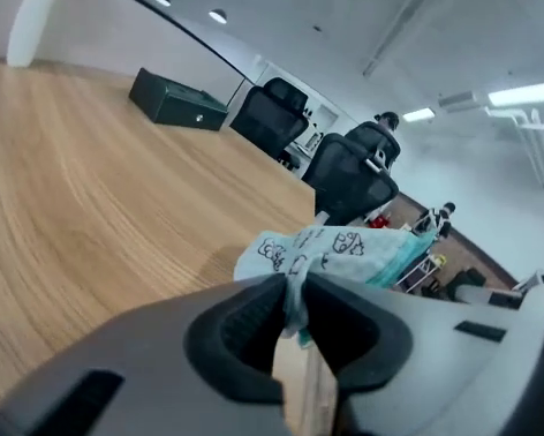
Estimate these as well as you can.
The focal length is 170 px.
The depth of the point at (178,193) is 21.6cm.
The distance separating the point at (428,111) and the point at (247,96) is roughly 346.5cm.
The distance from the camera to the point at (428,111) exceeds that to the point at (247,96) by 102.1cm.
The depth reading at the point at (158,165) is 22.6cm.
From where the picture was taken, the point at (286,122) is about 111.8cm away.
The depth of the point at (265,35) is 334.8cm.
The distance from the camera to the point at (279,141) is 114.8cm.
